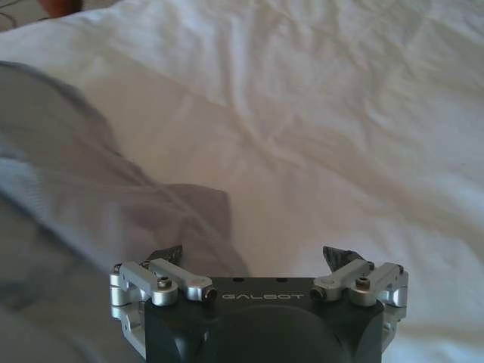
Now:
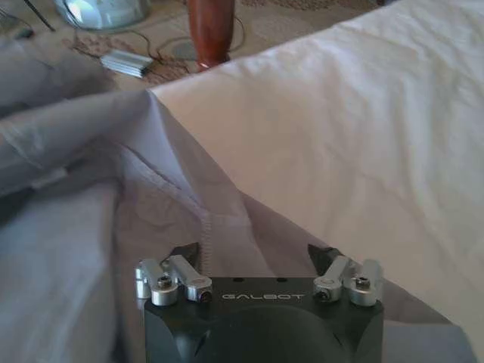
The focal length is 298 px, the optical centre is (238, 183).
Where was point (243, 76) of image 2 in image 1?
[83, 24]
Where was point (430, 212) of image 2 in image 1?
[243, 113]
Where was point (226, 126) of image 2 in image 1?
[61, 66]
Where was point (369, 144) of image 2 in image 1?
[198, 70]
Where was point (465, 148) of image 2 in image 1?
[275, 66]
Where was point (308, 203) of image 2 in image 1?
[139, 118]
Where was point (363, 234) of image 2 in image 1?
[184, 134]
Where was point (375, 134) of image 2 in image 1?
[203, 62]
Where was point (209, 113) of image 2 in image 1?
[44, 55]
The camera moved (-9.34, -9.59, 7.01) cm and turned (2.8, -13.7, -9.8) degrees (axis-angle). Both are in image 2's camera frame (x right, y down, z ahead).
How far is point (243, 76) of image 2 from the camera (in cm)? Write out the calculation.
Match in image 1: (83, 24)
Lens distortion: small
Corrected for the turn = (83, 24) rotated by (-2.8, 13.7, 9.8) degrees = (191, 38)
Disparity in x = 191 - 243 = -52 px
Pixels from centre = 191 - 238 = -47 px
Depth = (focal length * move right - pixels from centre * move ahead) / disparity = (298 * (-9.34) - (-47) * 7.01) / (-52) = (-2783.32 - (-329.47)) / (-52) = -2453.85 / (-52) = 47.2 cm
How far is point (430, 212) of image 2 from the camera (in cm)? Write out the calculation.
Match in image 1: (243, 113)
Lens distortion: small
Corrected for the turn = (243, 113) rotated by (-2.8, 13.7, 9.8) degrees = (326, 134)
Disparity in x = 326 - 430 = -104 px
Pixels from centre = 326 - 238 = 88 px
Depth = (focal length * move right - pixels from centre * move ahead) / disparity = (298 * (-9.34) - 88 * 7.01) / (-104) = (-2783.32 - 616.88) / (-104) = -3400.2 / (-104) = 32.7 cm
